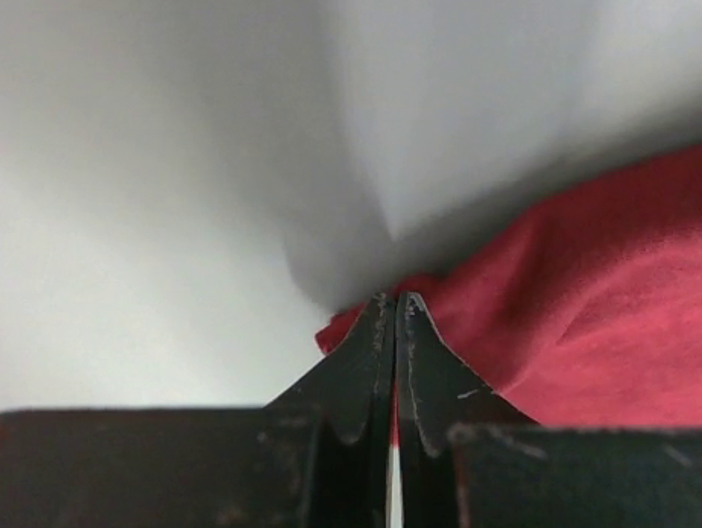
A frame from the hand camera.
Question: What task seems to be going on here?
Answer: The gripper seems to be grasping or handling a piece of red fabric by its edge.

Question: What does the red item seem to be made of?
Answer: It seems to be made of soft fabric.

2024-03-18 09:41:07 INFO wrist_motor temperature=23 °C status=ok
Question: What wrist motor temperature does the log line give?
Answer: The log line gives a wrist motor temperature of 23 °C.

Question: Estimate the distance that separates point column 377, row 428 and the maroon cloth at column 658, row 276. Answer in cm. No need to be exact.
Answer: Approx. 9 centimetres.

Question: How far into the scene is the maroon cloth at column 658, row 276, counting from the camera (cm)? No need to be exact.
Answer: Approx. 13 centimetres.

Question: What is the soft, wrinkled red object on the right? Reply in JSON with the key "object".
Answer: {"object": "cloth"}

